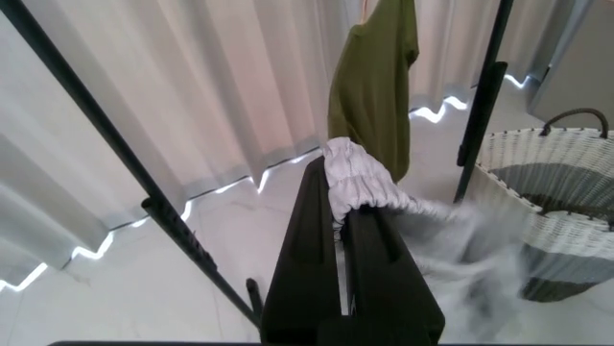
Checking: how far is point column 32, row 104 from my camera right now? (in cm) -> 101.6 centimeters
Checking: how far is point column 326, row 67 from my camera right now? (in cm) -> 131.5 centimeters
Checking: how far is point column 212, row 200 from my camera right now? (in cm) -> 152.9 centimeters
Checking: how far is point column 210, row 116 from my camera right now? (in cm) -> 129.4 centimeters
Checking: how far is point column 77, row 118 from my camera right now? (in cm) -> 109.7 centimeters
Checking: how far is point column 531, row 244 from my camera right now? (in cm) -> 80.2 centimeters
